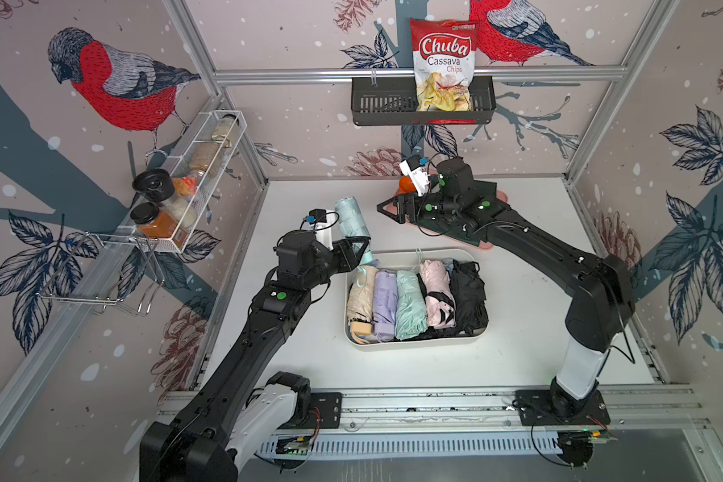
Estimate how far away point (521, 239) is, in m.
0.553
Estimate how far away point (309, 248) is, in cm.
59.4
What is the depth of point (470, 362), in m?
0.832
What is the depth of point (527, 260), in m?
0.556
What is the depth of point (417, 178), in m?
0.731
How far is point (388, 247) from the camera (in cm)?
101.7
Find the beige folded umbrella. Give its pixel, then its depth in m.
(363, 288), 0.839 m
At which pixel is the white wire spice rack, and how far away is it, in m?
(197, 169), 0.767 m
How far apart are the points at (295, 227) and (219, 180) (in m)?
0.324
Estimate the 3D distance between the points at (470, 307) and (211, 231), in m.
0.779
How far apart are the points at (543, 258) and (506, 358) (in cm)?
43.3
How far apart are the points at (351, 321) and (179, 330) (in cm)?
43.9
